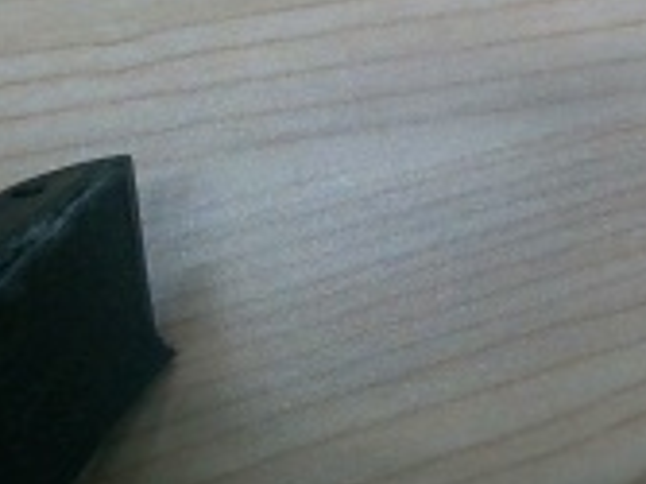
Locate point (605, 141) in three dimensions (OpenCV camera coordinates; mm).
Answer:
(36, -13, 102)

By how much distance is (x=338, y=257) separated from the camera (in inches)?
4.09

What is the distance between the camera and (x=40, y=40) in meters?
0.121

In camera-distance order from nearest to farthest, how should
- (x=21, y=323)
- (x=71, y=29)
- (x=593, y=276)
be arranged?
(x=21, y=323) < (x=593, y=276) < (x=71, y=29)

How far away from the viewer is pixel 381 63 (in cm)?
11.1

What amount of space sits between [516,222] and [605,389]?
2.2 cm

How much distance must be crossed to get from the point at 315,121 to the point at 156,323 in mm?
31

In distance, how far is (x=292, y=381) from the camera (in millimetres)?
100

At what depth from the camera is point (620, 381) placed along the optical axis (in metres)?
0.093

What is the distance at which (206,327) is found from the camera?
10.4 centimetres

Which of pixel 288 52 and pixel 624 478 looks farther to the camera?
pixel 288 52

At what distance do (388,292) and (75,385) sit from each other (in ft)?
0.122

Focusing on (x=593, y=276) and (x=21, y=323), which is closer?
(x=21, y=323)

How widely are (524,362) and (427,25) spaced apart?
0.047 m

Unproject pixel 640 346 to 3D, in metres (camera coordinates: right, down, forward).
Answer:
(0.037, 0.012, 0.094)

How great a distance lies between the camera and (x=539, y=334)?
96 millimetres

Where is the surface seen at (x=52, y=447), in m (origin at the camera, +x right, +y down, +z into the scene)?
(-0.022, 0.017, 0.076)

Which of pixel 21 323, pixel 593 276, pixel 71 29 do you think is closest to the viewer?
pixel 21 323

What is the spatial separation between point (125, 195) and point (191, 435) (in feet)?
0.101

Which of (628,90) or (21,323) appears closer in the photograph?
(21,323)

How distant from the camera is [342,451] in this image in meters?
0.097

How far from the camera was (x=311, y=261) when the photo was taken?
0.342 feet
